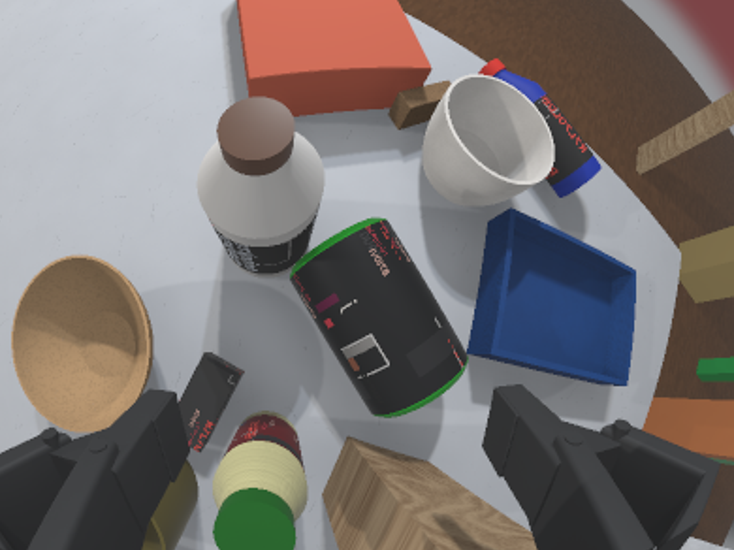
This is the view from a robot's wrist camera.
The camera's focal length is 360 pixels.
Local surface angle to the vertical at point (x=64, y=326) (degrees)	42
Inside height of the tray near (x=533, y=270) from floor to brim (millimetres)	32
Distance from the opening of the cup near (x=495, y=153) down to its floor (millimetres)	67
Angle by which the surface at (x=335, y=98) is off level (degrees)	90
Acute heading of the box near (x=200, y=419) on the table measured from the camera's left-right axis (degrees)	63
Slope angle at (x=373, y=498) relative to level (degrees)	90
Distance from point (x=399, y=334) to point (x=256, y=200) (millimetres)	103
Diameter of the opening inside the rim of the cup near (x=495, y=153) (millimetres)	93
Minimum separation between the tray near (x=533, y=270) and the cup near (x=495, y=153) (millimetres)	7
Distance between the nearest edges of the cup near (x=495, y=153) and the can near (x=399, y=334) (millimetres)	66
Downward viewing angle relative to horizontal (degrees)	73
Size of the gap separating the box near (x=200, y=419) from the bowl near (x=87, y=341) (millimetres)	25
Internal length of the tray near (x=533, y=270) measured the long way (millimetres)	163
